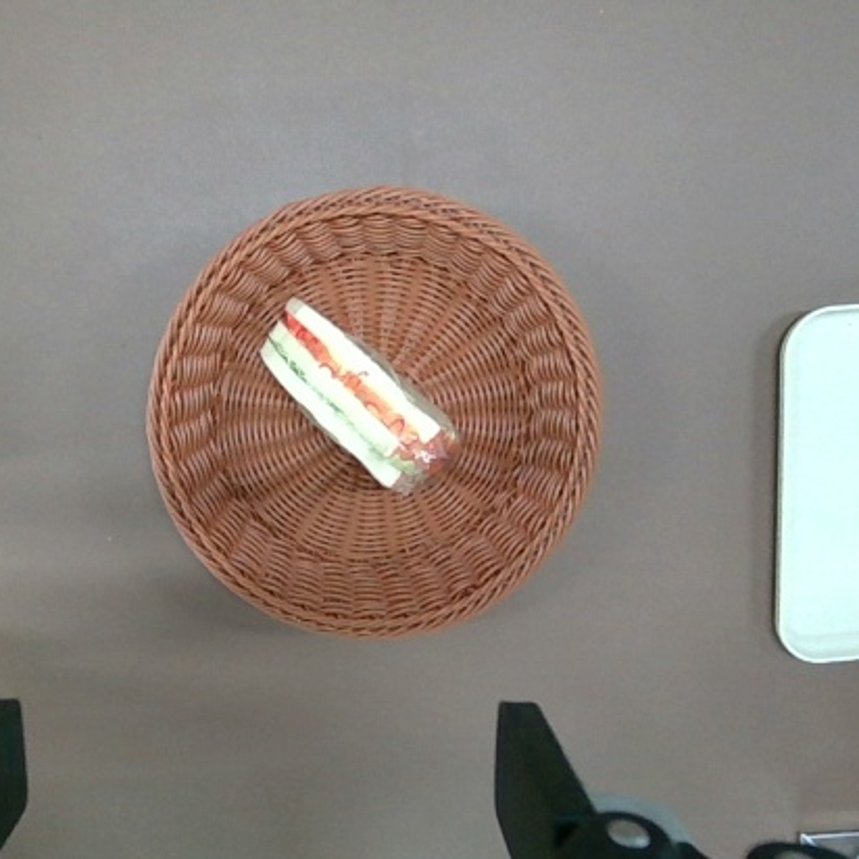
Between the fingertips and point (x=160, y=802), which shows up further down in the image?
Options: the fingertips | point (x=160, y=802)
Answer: point (x=160, y=802)
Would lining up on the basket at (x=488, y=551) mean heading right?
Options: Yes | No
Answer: Yes
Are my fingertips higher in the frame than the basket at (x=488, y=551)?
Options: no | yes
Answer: no
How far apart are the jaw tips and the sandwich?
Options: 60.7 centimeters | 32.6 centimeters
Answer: 32.6 centimeters
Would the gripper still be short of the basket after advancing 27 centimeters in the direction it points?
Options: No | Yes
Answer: Yes
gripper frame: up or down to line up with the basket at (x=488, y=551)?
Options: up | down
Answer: down
